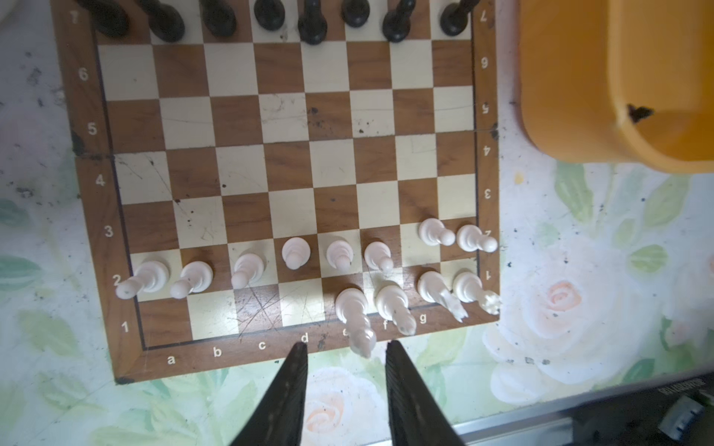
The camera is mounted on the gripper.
For the gripper to distance itself from the board at (294,154), does it need to move left or right? Format: JSON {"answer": "right"}
quick one: in the image, would the board at (294,154) go down or up to get to the white king at (353,312)? Format: JSON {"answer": "down"}
